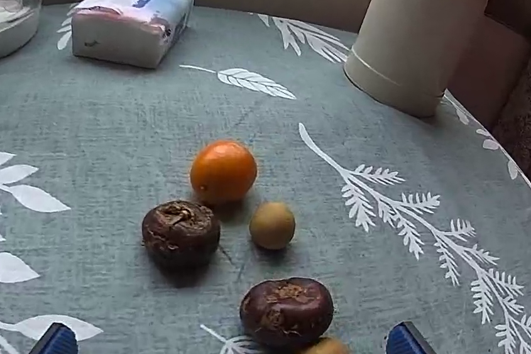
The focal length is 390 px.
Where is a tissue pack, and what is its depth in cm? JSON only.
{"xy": [132, 21], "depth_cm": 30.9}
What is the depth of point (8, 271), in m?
0.177
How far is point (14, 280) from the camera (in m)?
0.175
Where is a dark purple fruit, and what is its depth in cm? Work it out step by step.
Pixel: (286, 313)
Edges: (241, 319), (333, 309)
Size in the image = sqrt((333 - 241)^2 + (319 - 309)^2) = 93 px
Physical size ≈ 4.2 cm
Distance from the camera = focal length * physical size / size in the image = 390 * 4.2 / 93 = 17.6 cm
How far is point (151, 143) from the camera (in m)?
0.262
